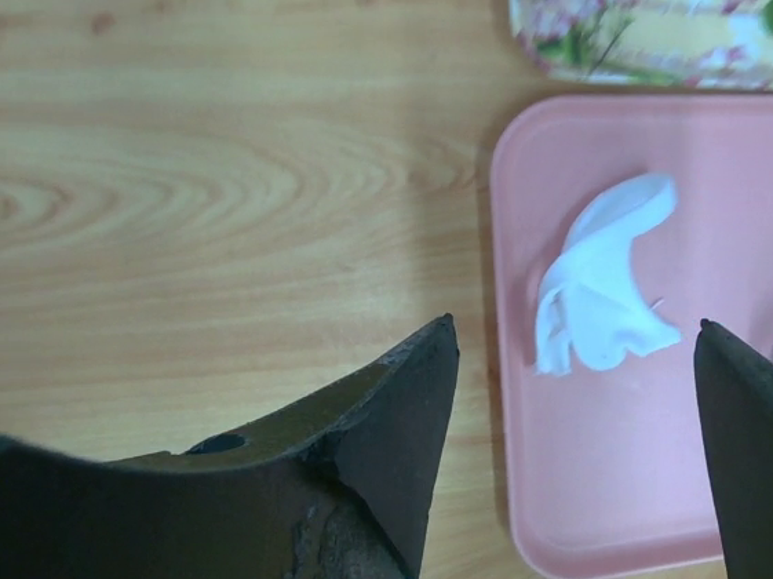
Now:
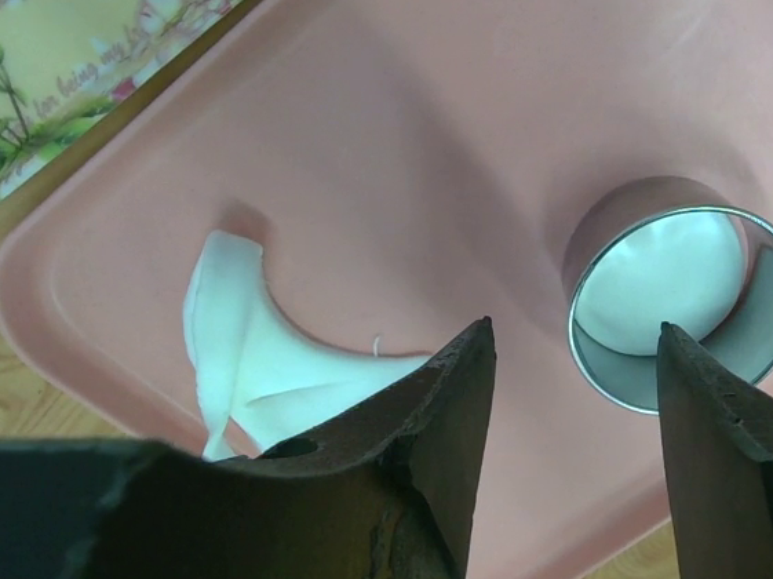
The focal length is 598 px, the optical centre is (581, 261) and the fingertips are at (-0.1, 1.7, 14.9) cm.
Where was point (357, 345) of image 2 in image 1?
[646, 296]
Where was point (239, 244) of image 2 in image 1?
[669, 198]
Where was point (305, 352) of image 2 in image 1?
[630, 277]
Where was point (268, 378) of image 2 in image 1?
[601, 277]
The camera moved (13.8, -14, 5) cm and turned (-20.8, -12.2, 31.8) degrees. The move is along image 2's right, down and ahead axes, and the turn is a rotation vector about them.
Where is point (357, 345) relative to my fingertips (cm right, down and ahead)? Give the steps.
Same point in image 1: (646, 296)
Lens distortion: small
With the camera's turn undone = (646, 296) rotated by (20.8, 12.2, -31.8) degrees = (728, -3)
Parallax in x = 728 - 357 = 371 px
Pixels from centre = 728 - 581 = 147 px
Depth = (focal length * move right - pixels from centre * move ahead) / parallax = (598 * 13.8 - 147 * 5) / 371 = (8252.4 - 735) / 371 = 7517.4 / 371 = 20.3 cm
Right of the camera = (x - centre x) * depth / focal length = (357 - 581) * 20.3 / 598 = -7.6 cm
Down from the camera = (y - centre y) * depth / focal length = (345 - 261) * 20.3 / 598 = 2.9 cm
Offset = (right, down, depth) - fingertips = (-7.6, 2.9, 20.3) - (-0.1, 1.7, 14.9) = (-7.5, 1.2, 5.4) cm
Between the fingers? no
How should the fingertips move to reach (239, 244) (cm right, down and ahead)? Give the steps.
Same point in image 1: (669, 198)
Lens distortion: small
With the camera's turn undone = (669, 198) rotated by (20.8, 12.2, -31.8) degrees = (697, -125)
Parallax in x = 697 - 239 = 458 px
Pixels from centre = 697 - 581 = 116 px
Depth = (focal length * move right - pixels from centre * move ahead) / parallax = (598 * 13.8 - 116 * 5) / 458 = (8252.4 - 580) / 458 = 7672.4 / 458 = 16.8 cm
Right of the camera ~ -9.8 cm
Down from the camera ~ -0.5 cm
Offset = (right, down, depth) - fingertips = (-9.8, -0.5, 16.8) - (-0.1, 1.7, 14.9) = (-9.7, -2.2, 1.9) cm
Between the fingers? no
